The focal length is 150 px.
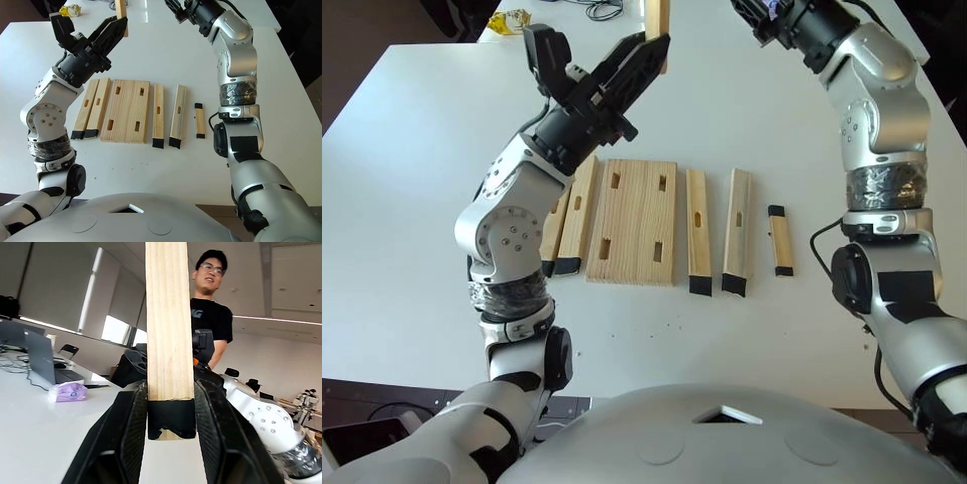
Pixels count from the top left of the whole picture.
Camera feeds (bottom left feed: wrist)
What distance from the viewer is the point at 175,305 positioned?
0.102m

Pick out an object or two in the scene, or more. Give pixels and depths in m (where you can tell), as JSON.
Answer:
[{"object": "open grey laptop", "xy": [37, 355]}, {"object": "black chair", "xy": [69, 350]}, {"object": "small purple packet", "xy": [70, 391], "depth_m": 0.646}]

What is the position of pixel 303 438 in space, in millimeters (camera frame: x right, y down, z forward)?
(198, 95, 218)

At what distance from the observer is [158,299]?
0.103m

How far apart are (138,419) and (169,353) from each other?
0.153ft

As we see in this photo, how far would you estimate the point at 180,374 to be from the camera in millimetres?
96

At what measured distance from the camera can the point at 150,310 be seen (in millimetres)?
102

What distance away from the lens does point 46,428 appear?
44.4 cm

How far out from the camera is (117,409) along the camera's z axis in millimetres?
65

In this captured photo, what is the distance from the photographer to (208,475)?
6.6 centimetres

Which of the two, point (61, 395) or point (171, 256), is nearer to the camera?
point (171, 256)

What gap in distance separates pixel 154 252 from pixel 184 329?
59 millimetres

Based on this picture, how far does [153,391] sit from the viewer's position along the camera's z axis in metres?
0.095

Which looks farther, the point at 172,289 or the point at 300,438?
the point at 300,438

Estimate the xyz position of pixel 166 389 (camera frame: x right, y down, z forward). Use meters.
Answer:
(0.000, 0.010, 0.094)

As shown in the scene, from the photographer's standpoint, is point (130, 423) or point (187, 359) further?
point (187, 359)

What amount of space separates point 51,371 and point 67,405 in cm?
26.1

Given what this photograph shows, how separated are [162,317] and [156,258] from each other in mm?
43
